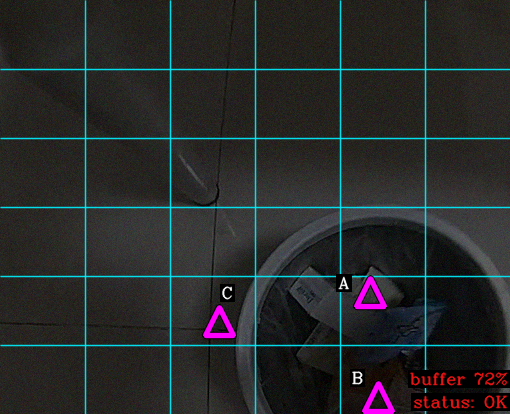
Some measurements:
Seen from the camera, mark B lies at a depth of 45.7 centimetres.
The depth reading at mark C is 64.4 centimetres.
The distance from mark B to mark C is 26.3 centimetres.
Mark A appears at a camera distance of 55.0 centimetres.
